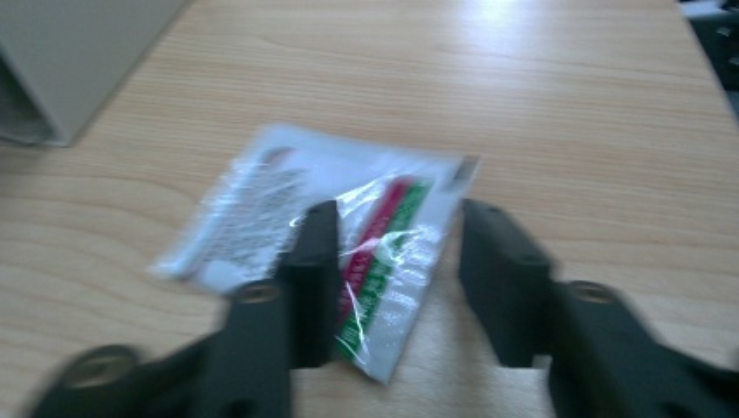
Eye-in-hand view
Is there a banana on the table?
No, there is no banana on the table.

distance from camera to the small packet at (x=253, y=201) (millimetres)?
~141 millimeters

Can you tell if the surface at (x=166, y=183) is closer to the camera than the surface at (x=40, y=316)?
no

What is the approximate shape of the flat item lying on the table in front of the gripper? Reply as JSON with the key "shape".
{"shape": "rectangular"}

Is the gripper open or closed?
The gripper is open.

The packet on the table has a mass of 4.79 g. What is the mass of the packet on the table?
4.79 g

